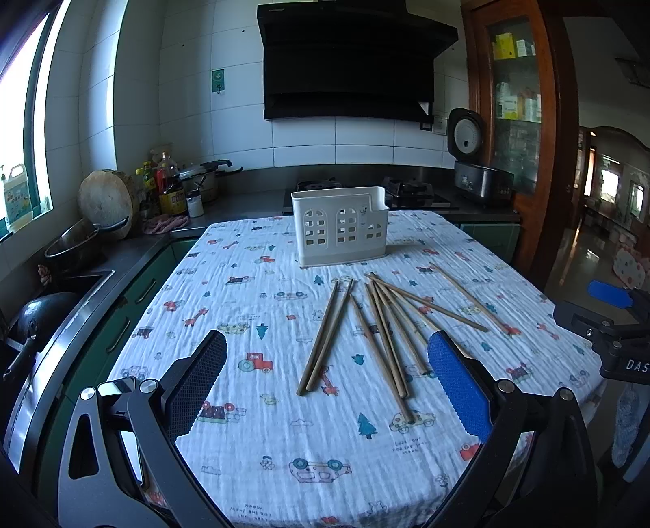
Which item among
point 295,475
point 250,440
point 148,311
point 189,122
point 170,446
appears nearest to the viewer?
point 170,446

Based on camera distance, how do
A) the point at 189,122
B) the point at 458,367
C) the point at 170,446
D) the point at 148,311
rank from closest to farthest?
the point at 170,446 < the point at 458,367 < the point at 148,311 < the point at 189,122

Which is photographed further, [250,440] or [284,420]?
[284,420]

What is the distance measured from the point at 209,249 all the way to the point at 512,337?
68.9cm

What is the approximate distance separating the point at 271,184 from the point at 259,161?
14.5 cm

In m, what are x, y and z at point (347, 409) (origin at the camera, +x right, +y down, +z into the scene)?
(0.021, 0.159, 0.237)

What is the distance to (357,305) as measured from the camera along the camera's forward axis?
15.78 inches

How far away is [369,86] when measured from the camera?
40.23 inches

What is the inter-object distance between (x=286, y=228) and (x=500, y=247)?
97.5 centimetres

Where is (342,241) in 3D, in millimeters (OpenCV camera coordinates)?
(30, -43, 503)

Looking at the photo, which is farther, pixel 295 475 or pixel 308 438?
pixel 308 438

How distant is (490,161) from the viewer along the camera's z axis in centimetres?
116.1

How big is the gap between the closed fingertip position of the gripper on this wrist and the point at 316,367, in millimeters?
180

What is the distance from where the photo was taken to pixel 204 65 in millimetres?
909

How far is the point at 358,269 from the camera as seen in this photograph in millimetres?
502

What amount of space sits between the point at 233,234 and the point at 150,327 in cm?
40.4

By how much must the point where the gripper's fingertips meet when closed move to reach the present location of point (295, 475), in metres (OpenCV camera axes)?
(-0.030, 0.163, 0.038)

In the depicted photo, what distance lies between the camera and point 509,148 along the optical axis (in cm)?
102.7

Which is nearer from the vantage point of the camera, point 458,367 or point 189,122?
point 458,367

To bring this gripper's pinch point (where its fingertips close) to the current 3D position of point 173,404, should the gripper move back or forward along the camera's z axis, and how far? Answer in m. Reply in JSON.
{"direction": "back", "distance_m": 0.072}

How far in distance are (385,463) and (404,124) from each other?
1465mm

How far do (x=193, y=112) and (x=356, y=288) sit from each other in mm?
1299

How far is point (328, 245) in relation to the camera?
503 millimetres

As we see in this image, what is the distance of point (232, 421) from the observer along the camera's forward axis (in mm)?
217

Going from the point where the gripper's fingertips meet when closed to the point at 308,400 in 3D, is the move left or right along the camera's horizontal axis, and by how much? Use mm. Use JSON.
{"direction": "left", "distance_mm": 21}

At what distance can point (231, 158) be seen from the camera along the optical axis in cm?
119.8

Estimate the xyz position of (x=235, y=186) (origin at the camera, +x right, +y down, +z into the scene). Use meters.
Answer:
(-0.496, -0.408, 1.245)
